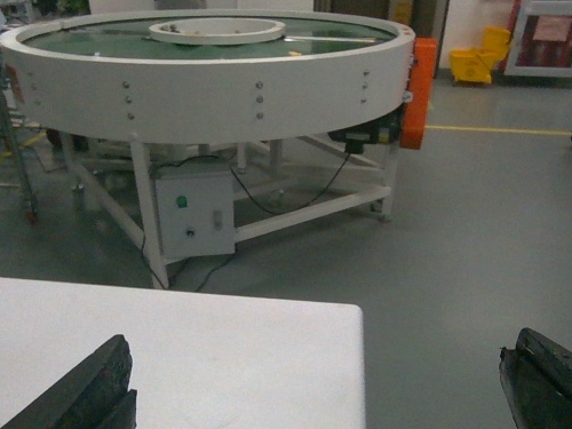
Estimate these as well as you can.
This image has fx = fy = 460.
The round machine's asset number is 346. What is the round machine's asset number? The round machine's asset number is 346.
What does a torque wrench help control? How tightly a fastener is turned
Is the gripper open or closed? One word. Open
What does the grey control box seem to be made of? It seems to be made of painted metal.
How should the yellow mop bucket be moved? Roll it slowly and keep it upright so any liquid inside doesn't spill.
depth of the point at x=391, y=106 Relative to the camera, the point at x=391, y=106 sits at a depth of 173 cm.
Report the depth value at the point at x=411, y=50. The point at x=411, y=50 is at a depth of 177 cm.
How far into the scene is the white table near x=227, y=384, counting from the camera? The white table near x=227, y=384 sits 40 cm from the camera.
